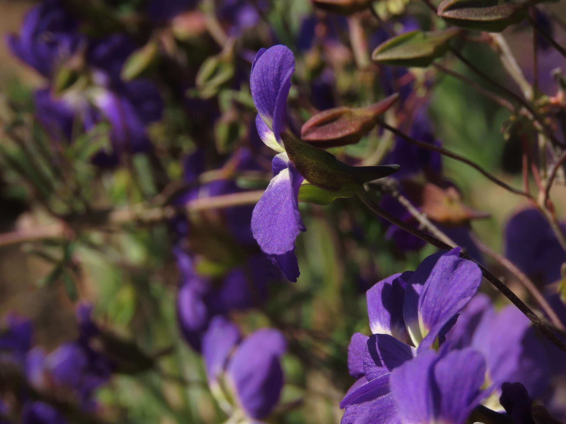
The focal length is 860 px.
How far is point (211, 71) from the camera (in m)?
0.121
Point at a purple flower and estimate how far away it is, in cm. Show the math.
Pixel: (287, 177)
Opposite edges: (272, 47), (288, 279)
Apparent size = √((288 - 272)² + (279 - 47)²) = 233 px
Physical size ≈ 2.2 cm
Depth = focal length × physical size / apparent size = 860 × 2.2 / 233 = 8.1 cm
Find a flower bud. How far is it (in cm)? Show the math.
Pixel: (343, 124)
Opposite edges: (303, 138), (398, 98)
Apparent size = √((398 - 303)² + (138 - 98)²) = 103 px
Physical size ≈ 1.0 cm
Depth = focal length × physical size / apparent size = 860 × 1.0 / 103 = 8.3 cm
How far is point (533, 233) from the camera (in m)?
0.123
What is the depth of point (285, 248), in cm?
7.8
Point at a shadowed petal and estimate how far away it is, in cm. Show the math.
Pixel: (279, 219)
Opposite edges: (280, 157), (285, 276)
Apparent size = √((285 - 280)² + (276 - 157)²) = 119 px
Physical size ≈ 1.1 cm
Depth = focal length × physical size / apparent size = 860 × 1.1 / 119 = 7.9 cm
